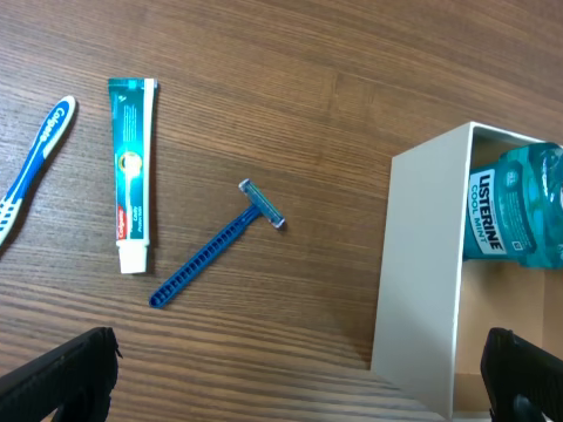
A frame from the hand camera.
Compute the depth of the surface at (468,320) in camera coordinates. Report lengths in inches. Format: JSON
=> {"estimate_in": 13.2}
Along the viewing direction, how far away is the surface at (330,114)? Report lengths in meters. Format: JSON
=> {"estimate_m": 0.328}
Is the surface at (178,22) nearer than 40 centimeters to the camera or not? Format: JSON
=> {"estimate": true}
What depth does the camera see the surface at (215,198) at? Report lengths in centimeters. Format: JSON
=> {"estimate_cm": 29.7}
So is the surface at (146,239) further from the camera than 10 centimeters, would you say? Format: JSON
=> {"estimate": true}
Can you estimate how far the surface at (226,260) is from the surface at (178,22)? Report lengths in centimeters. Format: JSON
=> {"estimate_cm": 19.3}
